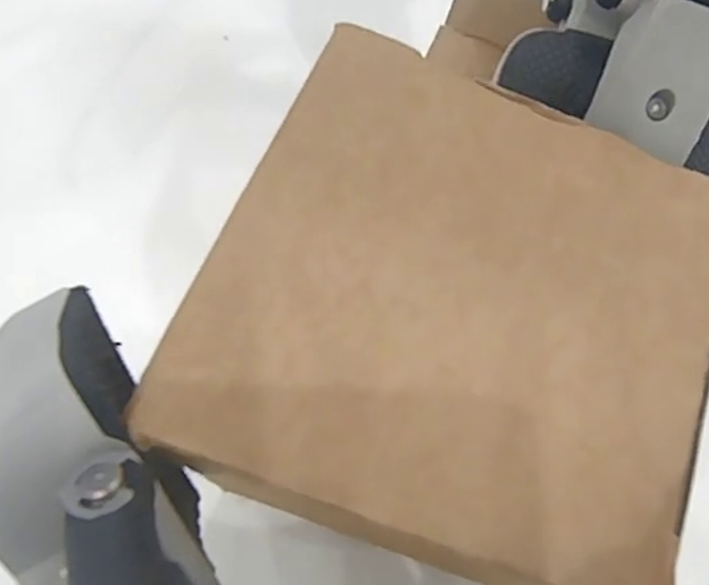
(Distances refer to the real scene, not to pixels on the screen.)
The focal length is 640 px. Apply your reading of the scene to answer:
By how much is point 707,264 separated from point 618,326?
2.2 centimetres

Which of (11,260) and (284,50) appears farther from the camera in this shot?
(284,50)

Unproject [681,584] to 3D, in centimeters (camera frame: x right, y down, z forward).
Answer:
(8.6, 7.8, 15.4)

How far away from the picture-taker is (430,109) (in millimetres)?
110

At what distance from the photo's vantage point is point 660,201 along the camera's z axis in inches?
4.14

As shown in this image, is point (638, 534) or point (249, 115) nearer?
point (638, 534)

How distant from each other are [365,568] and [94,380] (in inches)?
3.44

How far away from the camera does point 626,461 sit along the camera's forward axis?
0.086 meters

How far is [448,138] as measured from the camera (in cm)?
10.8

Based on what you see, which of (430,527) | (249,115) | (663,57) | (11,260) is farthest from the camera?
(249,115)

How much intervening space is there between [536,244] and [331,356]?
1.48 inches

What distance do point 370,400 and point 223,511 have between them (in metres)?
0.089

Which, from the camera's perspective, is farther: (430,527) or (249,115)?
(249,115)

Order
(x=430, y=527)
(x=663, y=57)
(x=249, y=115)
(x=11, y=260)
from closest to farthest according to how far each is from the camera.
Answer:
1. (x=430, y=527)
2. (x=663, y=57)
3. (x=11, y=260)
4. (x=249, y=115)

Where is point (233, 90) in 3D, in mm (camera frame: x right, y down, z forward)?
(-37, -63, 208)

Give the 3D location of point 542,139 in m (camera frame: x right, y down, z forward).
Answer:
(0.033, -0.027, 0.109)

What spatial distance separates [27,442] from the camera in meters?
0.092

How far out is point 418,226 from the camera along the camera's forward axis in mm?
100

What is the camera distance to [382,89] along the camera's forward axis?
4.40 inches

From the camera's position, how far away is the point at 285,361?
9.0cm

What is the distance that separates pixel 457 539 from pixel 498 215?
50mm

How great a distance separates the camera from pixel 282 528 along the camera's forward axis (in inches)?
6.26

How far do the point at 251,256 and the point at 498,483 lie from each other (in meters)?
0.049
